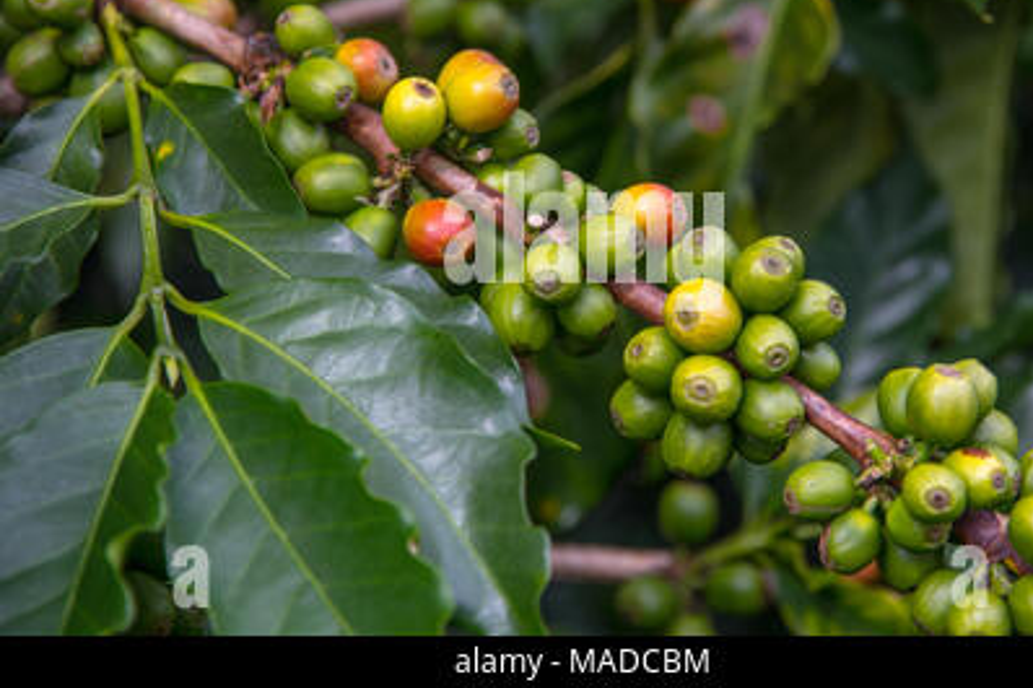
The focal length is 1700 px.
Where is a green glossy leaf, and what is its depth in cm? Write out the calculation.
Location: (403, 427)
Edges: (271, 284), (546, 580)
Size in the image = √((546 − 271)² + (580 − 284)²) = 404 px
Real size ≈ 7.4 cm
Depth = focal length × real size / size in the image = 1700 × 7.4 / 404 = 31.1 cm
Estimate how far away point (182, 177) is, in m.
0.36
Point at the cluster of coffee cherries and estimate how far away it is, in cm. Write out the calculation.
Location: (730, 354)
Edges: (665, 463), (795, 242)
Size in the image = √((795 − 665)² + (463 − 242)²) = 256 px
Real size ≈ 4.9 cm
Depth = focal length × real size / size in the image = 1700 × 4.9 / 256 = 32.5 cm
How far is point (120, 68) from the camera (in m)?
0.37
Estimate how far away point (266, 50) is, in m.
0.36
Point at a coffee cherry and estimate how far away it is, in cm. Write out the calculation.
Location: (943, 406)
Edges: (938, 367), (946, 445)
Size in the image = √((946 − 938)² + (445 − 367)²) = 78 px
Real size ≈ 1.4 cm
Depth = focal length × real size / size in the image = 1700 × 1.4 / 78 = 30.5 cm
